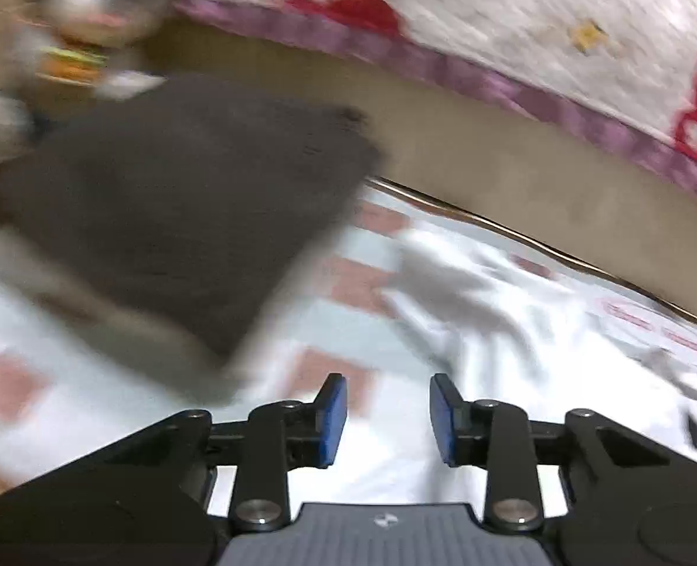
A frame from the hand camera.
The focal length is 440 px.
Query: Could you check if the point at <230, 123> is closer to the camera than 9 inches? True or false?
Result: False
Query: Which is the more faraway one, the point at <98, 194> or the point at <598, 131>?
Result: The point at <598, 131>
Query: Need depth of the point at <77, 405> from the camera.
Result: Approx. 10.3 inches
